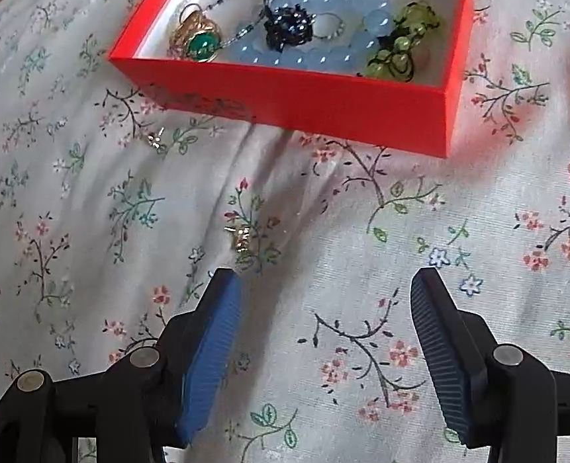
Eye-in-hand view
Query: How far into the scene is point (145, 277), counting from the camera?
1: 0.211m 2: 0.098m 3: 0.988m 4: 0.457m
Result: 1
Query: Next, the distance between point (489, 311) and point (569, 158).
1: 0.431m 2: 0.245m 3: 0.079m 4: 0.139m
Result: 3
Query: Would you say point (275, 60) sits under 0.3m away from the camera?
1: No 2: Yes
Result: 2
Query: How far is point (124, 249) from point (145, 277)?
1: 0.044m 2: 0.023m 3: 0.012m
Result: 2
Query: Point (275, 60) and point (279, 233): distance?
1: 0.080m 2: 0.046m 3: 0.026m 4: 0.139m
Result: 1
